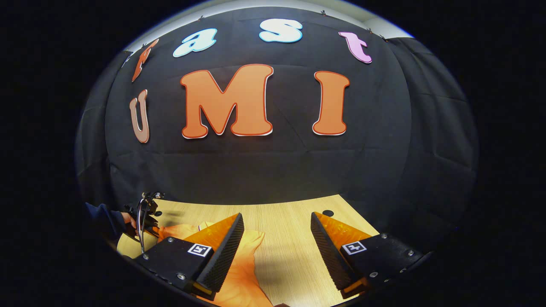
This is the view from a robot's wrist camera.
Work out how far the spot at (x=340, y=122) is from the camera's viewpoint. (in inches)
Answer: 19.8 in.
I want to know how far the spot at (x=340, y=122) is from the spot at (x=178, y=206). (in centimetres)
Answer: 88.9 cm.
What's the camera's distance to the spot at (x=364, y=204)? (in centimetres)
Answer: 71.6 cm.
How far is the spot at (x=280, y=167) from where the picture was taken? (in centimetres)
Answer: 54.9 cm.
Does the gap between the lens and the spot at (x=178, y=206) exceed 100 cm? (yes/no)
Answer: No.
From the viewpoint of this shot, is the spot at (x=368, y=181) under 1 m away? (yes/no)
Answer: Yes.
